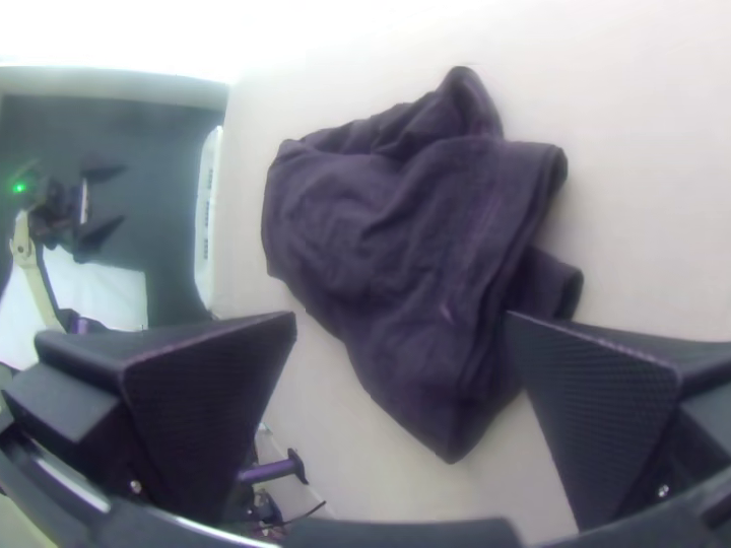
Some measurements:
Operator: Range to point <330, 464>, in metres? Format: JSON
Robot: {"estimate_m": 0.42}
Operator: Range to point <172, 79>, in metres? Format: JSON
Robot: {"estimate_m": 1.06}
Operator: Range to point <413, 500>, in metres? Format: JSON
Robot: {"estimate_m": 0.28}
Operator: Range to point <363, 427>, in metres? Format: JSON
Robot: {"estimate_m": 0.34}
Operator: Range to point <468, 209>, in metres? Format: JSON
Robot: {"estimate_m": 0.18}
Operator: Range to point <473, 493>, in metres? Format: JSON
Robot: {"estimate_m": 0.22}
